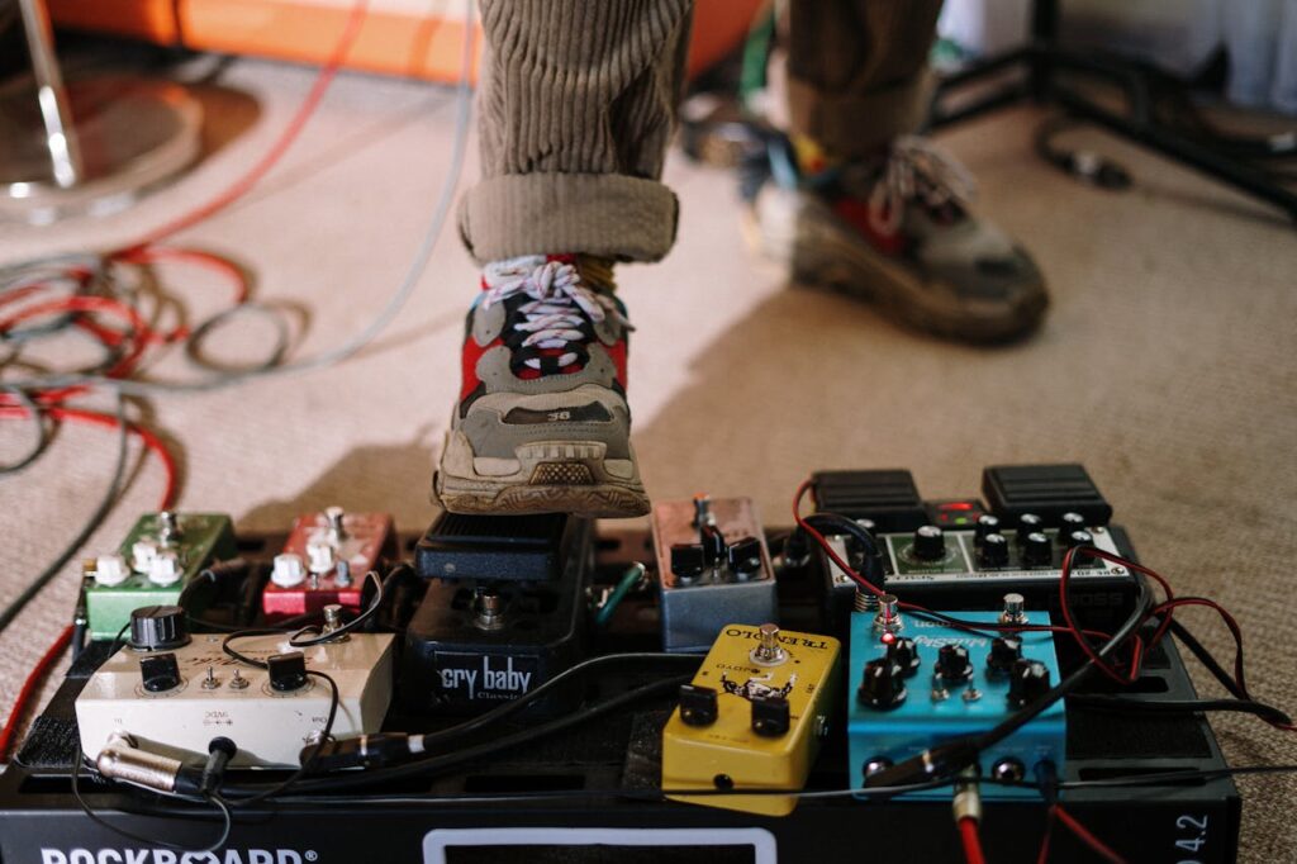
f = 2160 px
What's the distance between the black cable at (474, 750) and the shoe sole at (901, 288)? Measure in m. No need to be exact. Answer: 0.7
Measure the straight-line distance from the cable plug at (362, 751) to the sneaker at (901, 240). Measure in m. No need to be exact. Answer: 0.8
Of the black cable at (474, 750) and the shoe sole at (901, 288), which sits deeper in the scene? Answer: shoe sole
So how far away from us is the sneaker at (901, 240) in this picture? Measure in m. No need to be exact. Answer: 1.7
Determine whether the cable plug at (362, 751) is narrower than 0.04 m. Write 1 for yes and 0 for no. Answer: 1
